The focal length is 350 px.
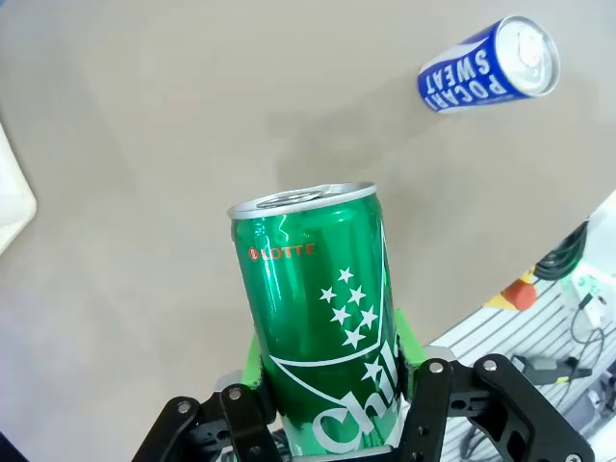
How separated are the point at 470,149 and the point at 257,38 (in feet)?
0.716

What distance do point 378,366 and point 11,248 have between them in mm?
393

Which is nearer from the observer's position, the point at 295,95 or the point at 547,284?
the point at 295,95

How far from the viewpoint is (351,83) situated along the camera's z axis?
28.1cm

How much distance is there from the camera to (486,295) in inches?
13.24

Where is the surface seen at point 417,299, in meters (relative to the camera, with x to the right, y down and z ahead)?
(0.106, 0.062, 0.329)

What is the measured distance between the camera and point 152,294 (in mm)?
307

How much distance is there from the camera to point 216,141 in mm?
283

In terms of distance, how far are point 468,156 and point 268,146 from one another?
18.6cm

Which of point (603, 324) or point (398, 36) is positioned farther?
point (603, 324)

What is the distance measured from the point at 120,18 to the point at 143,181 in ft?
0.528

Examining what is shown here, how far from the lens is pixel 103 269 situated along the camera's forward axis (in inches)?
11.72

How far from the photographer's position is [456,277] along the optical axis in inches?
12.92

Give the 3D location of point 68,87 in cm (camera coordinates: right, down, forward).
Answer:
(-23.0, -14.3, 25.6)

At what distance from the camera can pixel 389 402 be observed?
4.38 inches

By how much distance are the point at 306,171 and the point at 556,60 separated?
0.214 meters

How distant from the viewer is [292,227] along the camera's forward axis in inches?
3.70

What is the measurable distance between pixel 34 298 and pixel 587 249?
0.781 m

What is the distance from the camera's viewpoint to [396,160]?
298mm

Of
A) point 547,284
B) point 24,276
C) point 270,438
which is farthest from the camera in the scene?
point 547,284

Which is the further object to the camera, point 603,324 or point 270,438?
point 603,324

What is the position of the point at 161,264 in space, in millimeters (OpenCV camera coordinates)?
(-136, 25, 301)

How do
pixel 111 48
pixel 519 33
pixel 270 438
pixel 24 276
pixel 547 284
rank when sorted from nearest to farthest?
pixel 270 438, pixel 519 33, pixel 111 48, pixel 24 276, pixel 547 284
